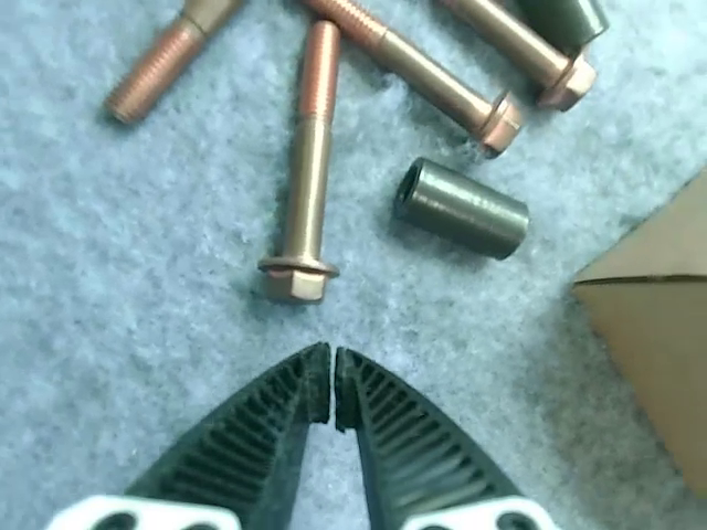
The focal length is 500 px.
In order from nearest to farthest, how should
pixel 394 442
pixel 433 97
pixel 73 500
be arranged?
1. pixel 394 442
2. pixel 73 500
3. pixel 433 97

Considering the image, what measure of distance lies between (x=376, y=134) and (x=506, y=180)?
4.2 cm

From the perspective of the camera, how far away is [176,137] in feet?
0.41

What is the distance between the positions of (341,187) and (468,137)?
0.04m

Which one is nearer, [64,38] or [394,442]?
[394,442]

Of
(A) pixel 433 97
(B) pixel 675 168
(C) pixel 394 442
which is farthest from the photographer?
(B) pixel 675 168

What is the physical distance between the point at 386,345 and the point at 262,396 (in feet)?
0.14

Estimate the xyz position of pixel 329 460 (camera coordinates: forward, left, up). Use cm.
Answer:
(13.1, 1.0, -5.1)

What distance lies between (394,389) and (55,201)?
9.1 centimetres

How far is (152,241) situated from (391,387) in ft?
0.22

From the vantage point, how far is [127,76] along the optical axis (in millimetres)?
119

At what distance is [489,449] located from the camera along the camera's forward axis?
0.14 m

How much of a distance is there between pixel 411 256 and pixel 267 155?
0.05 m

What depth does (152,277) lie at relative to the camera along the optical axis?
0.12 meters

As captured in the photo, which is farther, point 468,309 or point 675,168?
point 675,168

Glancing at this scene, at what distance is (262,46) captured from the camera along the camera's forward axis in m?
0.13

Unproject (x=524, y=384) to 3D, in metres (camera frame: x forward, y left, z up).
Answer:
(0.147, -0.047, -0.035)

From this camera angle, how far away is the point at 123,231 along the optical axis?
12.2 centimetres

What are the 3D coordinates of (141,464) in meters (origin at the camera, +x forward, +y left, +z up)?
(0.120, 0.054, -0.048)

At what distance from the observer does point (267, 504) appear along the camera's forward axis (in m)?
0.08

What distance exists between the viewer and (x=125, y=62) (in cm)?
12.4

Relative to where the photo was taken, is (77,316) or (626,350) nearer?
(77,316)

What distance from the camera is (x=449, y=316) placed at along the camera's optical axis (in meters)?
0.14
